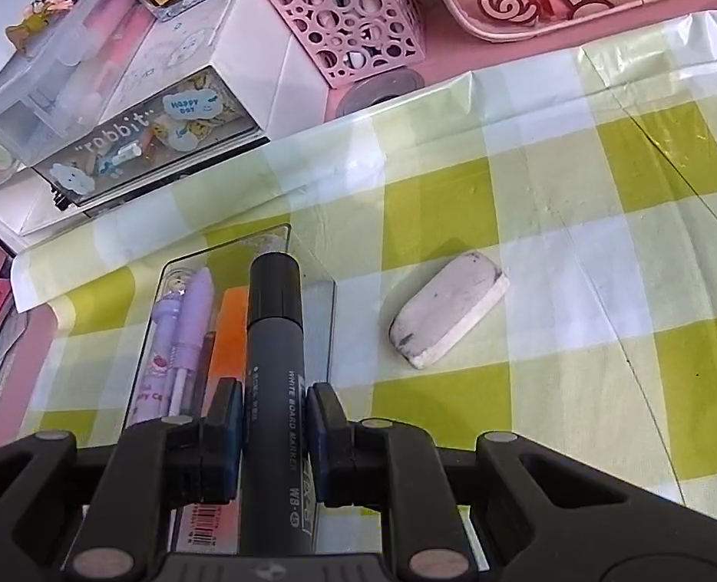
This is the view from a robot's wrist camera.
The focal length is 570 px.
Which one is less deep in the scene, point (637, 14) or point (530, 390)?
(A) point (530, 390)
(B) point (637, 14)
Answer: A
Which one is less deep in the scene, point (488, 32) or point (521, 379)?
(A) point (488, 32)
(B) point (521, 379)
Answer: B
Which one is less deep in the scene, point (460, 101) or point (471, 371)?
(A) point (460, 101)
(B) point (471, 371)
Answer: B
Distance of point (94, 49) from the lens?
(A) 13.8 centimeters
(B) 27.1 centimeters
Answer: B
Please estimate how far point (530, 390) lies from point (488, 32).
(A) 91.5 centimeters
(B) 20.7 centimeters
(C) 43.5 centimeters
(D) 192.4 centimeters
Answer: B
